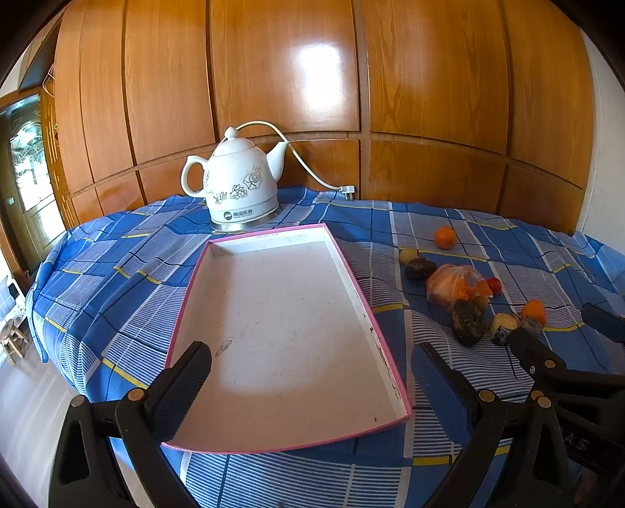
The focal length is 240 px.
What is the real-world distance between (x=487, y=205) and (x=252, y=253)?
1.940ft

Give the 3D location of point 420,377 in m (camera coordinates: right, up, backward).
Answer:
(0.048, -0.046, -0.090)

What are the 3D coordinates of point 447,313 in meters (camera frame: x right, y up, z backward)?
(0.158, -0.048, -0.244)

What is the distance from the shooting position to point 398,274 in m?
0.313

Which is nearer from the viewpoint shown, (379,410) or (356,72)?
(379,410)

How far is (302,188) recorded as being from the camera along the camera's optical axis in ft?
1.938

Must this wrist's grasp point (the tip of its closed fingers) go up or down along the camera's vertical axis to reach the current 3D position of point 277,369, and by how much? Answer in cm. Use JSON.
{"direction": "down", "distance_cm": 5.1}

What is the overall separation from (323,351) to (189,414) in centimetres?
13.6

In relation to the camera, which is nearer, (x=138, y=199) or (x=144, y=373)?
(x=144, y=373)

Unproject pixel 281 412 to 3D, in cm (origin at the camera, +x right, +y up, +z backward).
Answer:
(-2.3, -11.1, -16.7)

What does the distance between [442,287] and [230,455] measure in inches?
10.36

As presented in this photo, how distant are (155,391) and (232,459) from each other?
0.127m

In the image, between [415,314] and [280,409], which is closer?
[280,409]

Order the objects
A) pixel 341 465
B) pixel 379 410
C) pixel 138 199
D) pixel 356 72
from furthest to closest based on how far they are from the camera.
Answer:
pixel 138 199, pixel 356 72, pixel 379 410, pixel 341 465

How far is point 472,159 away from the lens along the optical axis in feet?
1.441

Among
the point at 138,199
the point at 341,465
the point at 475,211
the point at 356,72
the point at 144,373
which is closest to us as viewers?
the point at 341,465

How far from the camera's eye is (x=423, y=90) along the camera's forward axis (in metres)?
0.376

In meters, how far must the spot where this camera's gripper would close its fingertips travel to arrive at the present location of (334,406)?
0.083

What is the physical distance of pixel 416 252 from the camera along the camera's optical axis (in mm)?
322

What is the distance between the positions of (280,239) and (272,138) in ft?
1.080

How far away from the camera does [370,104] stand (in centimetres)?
43.2

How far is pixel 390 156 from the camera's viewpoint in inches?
19.62

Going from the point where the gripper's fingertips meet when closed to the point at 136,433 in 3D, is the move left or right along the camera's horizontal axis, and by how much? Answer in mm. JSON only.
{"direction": "left", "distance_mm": 49}

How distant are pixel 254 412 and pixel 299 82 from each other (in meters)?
0.612

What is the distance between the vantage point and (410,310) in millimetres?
231

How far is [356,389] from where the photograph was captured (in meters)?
0.180

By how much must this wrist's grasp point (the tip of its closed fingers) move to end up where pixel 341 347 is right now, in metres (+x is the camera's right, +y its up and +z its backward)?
(0.029, -0.035, -0.085)
